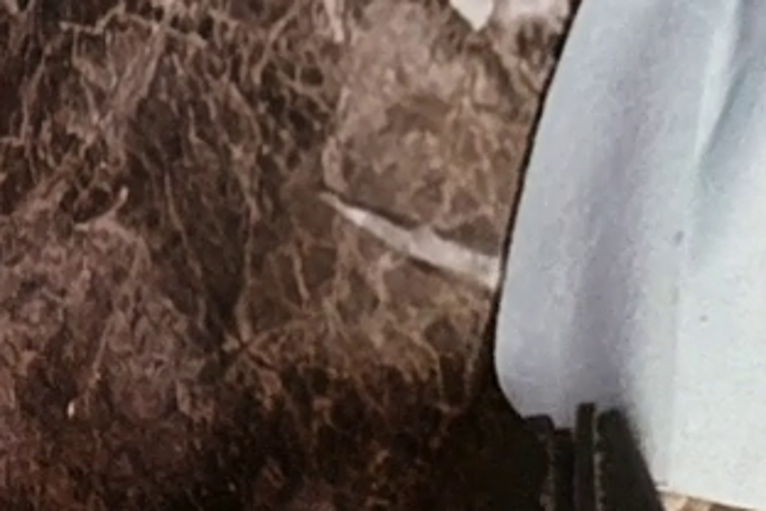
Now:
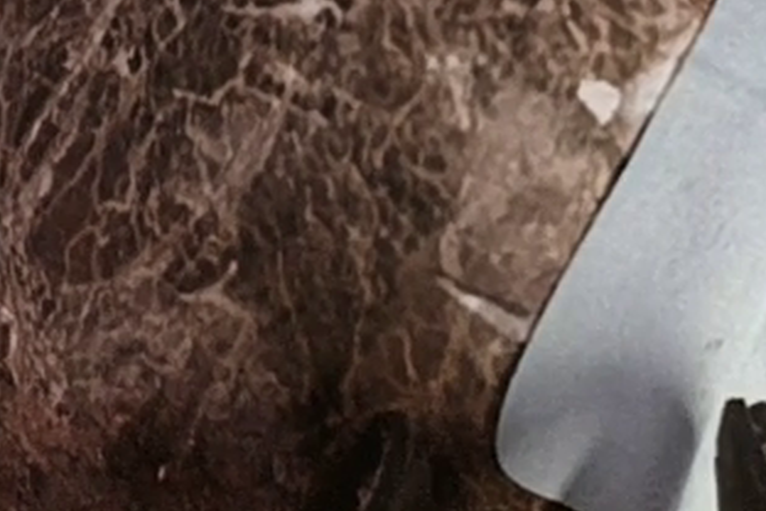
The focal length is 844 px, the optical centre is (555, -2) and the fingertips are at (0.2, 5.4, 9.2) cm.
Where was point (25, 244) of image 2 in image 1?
out of view
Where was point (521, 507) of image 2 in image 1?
[428, 428]
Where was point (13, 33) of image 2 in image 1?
out of view
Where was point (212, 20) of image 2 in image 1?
out of view
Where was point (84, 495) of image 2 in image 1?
[1, 438]
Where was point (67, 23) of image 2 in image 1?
out of view
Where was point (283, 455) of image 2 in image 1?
[185, 383]
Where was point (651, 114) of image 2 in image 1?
[556, 19]
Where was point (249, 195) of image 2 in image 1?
[134, 120]
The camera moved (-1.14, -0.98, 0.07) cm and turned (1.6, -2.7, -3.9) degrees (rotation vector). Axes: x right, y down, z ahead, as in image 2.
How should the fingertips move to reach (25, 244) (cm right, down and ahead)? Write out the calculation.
Match in image 1: out of view, so can't triangulate
Estimated depth ≈ 9.0 cm
Right of the camera ≈ -6.8 cm
Down from the camera ≈ 3.1 cm
From the fingertips = (right, down, depth) - fingertips = (-6.8, 3.1, 9.0) - (0.2, 5.4, 9.2) = (-7.0, -2.3, -0.2) cm
Between the fingers? no
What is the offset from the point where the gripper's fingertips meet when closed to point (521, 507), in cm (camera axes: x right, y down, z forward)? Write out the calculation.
Match in image 1: (428, 428)
Lens distortion: too large to triangulate
Estimated depth ≈ 9.9 cm
Right of the camera ≈ -0.5 cm
Down from the camera ≈ 6.8 cm
From the fingertips = (right, down, depth) - fingertips = (-0.5, 6.8, 9.9) - (0.2, 5.4, 9.2) = (-0.7, 1.4, 0.7) cm
Between the fingers? maybe
